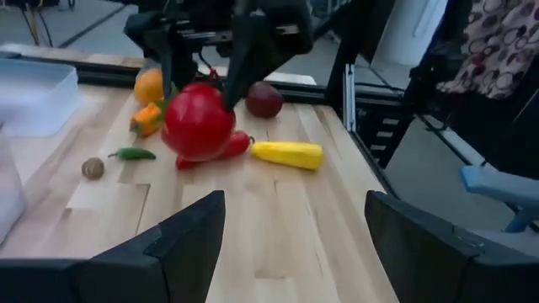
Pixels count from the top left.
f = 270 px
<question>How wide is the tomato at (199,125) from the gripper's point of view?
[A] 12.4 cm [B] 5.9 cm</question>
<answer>B</answer>
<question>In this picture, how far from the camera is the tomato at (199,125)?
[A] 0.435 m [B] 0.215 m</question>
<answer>B</answer>
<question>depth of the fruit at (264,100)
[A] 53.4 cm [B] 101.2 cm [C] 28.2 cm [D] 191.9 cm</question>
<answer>A</answer>
